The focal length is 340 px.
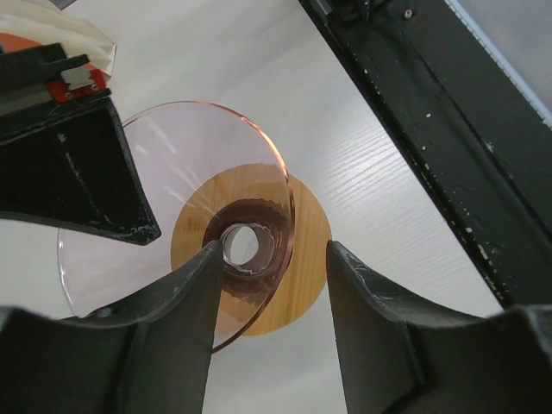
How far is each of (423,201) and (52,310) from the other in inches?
18.93

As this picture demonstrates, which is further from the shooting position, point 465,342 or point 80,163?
point 80,163

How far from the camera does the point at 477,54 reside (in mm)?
363

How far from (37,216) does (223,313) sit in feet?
0.408

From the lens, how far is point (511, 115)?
0.341m

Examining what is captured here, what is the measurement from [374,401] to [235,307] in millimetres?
155

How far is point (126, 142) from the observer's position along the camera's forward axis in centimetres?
16.1

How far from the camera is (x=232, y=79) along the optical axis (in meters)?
0.446

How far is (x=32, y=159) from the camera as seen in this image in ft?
0.450

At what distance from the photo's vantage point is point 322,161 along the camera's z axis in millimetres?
389

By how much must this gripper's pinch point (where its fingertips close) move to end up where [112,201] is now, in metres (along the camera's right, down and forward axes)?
(-0.081, -0.022, 0.017)

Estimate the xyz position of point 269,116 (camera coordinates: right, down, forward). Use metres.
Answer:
(-0.012, -0.117, 0.420)

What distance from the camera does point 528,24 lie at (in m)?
0.358

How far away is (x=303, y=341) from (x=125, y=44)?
49.6cm

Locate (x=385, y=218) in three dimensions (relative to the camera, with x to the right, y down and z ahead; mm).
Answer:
(112, 9, 357)

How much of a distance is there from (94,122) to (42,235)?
1.373 ft

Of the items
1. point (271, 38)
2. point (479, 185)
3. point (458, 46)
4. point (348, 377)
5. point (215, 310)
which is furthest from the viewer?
point (271, 38)

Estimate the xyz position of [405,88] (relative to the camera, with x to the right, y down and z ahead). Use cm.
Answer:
(14.3, -13.7, 37.9)

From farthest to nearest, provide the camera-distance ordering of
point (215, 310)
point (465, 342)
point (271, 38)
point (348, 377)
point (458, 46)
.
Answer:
point (271, 38) → point (458, 46) → point (215, 310) → point (348, 377) → point (465, 342)

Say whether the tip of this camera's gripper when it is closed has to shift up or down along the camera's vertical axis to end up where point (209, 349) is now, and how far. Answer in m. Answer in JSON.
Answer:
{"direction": "down", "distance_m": 0.033}

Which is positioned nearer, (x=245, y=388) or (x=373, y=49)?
(x=245, y=388)

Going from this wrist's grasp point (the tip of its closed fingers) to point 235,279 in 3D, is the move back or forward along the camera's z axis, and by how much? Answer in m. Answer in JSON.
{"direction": "forward", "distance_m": 0.086}

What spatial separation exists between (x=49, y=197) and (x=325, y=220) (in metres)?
0.157

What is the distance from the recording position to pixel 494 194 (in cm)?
33.0

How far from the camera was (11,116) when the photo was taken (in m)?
0.122

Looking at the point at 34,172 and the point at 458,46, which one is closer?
the point at 34,172

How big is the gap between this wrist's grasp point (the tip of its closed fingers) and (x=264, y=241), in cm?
8.8
